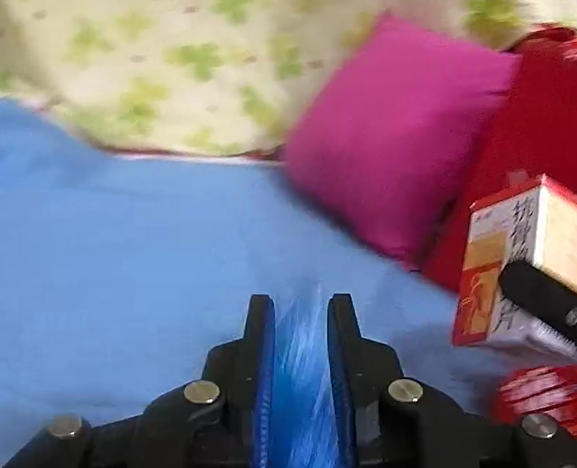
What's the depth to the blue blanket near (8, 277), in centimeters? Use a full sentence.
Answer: From the viewpoint of this photo, the blue blanket near (8, 277) is 38.1 cm away.
